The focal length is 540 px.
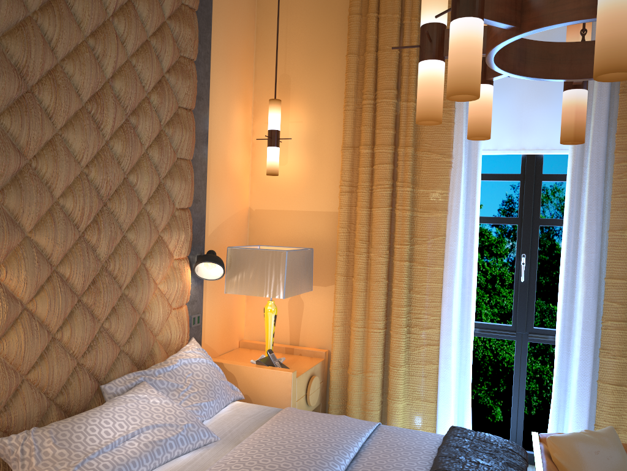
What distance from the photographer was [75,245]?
2445 millimetres

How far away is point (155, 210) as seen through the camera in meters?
2.94

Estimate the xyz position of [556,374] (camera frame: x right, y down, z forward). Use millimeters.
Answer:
(1504, 787, 3355)

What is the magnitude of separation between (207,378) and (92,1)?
1.95 metres

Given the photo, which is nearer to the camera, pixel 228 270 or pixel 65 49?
pixel 65 49

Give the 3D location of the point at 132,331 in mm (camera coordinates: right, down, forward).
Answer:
(-951, 444, 2854)

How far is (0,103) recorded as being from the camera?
6.69ft

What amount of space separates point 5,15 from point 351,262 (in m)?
2.42

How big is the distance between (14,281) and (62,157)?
1.82 ft

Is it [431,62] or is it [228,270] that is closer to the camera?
[431,62]

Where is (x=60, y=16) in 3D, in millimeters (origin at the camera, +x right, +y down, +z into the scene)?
(-1055, -960, 2262)

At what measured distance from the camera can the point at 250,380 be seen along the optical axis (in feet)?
11.2

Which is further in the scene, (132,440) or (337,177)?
(337,177)

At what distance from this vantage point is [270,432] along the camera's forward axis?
2574 mm

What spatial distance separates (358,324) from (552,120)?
1.88 meters

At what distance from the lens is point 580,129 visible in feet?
6.75

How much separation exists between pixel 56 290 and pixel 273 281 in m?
1.33

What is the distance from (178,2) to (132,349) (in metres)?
1.92

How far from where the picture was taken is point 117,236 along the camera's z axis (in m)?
2.67

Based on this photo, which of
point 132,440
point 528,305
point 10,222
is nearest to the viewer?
point 10,222

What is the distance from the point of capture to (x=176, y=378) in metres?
2.90

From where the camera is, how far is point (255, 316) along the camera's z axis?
4169 mm

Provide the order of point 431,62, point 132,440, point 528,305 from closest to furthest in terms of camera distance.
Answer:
point 431,62
point 132,440
point 528,305
